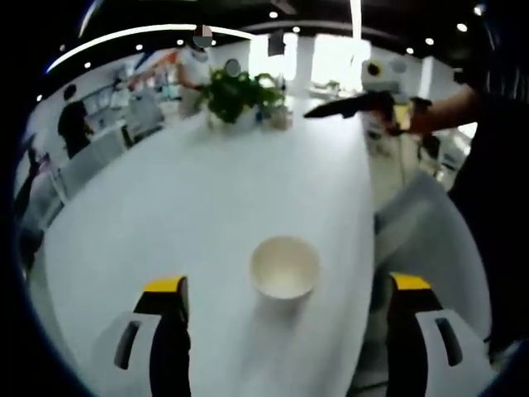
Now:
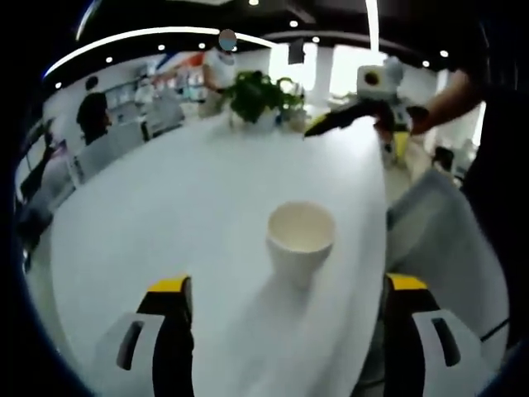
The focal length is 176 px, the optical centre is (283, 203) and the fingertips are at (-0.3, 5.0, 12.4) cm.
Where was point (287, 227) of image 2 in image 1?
[270, 264]
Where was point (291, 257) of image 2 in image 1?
[275, 299]
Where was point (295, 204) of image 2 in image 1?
[278, 239]
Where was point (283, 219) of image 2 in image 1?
[265, 257]
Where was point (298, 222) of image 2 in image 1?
[282, 257]
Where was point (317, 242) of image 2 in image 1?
[301, 285]
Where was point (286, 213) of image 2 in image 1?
[268, 249]
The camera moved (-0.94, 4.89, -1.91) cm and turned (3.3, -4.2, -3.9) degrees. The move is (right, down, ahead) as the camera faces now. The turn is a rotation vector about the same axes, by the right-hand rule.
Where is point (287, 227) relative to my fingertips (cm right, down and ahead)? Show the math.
Match in image 1: (270, 264)
Lens distortion: small
With the camera's turn undone = (270, 264) rotated by (-3.3, 4.2, 3.9) degrees = (278, 275)
Parallax in y = 275 - 227 = 48 px
Pixels from centre = 275 - 203 = 72 px
Depth = (focal length * move down - pixels from centre * move ahead) / parallax = (176 * 4.89 - 72 * (-1.91)) / 48 = (860.64 - (-137.52)) / 48 = 998.16 / 48 = 20.8 cm
Right of the camera = (x - centre x) * depth / focal length = (287 - 283) * 20.8 / 176 = 0.5 cm
Down from the camera = (y - centre y) * depth / focal length = (227 - 203) * 20.8 / 176 = 2.8 cm
Offset = (right, down, depth) - fingertips = (0.5, 2.8, 20.8) - (-0.3, 5.0, 12.4) = (0.8, -2.2, 8.4) cm
Between the fingers? no
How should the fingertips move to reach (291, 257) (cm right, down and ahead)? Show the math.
Match in image 1: (275, 299)
Lens distortion: too large to triangulate
Depth ~ 16.3 cm
Right of the camera ~ 0.8 cm
Down from the camera ~ 5.2 cm
Offset = (right, down, depth) - fingertips = (0.8, 5.2, 16.3) - (-0.3, 5.0, 12.4) = (1.1, 0.2, 3.9) cm
Between the fingers? no
